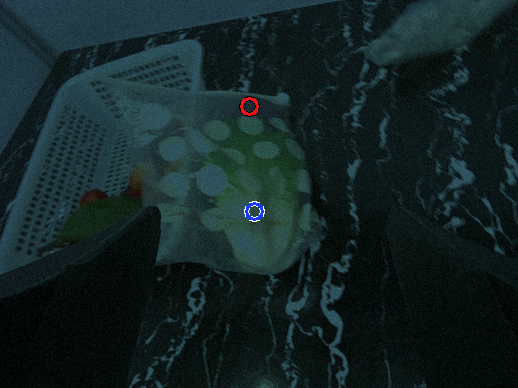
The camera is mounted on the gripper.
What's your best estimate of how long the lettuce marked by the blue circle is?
about 169 millimeters
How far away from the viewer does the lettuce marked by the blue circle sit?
about 388 millimeters
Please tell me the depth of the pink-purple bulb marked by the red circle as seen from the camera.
about 475 millimeters
